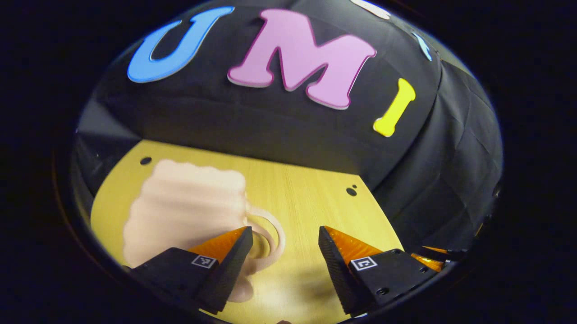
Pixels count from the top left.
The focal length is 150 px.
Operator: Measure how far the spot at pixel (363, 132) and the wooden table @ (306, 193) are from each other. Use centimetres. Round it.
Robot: 33
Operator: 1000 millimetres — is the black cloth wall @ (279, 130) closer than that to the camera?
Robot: yes
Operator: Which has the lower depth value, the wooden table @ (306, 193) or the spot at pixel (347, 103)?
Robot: spot at pixel (347, 103)
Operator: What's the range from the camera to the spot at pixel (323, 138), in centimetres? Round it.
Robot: 48
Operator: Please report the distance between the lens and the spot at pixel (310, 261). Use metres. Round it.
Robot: 0.29
